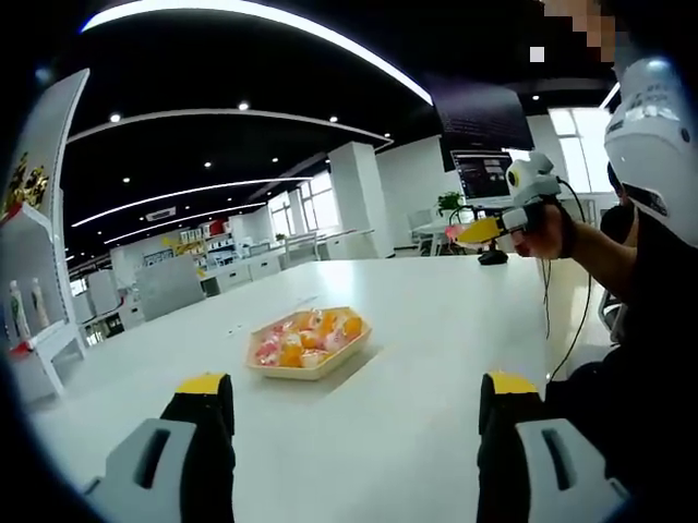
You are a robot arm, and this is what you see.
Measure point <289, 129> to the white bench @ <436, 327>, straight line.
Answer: 4.10 metres
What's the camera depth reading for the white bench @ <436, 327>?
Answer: 0.35 metres
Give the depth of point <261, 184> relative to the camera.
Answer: 5.16 metres
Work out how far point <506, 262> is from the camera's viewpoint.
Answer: 0.57 metres
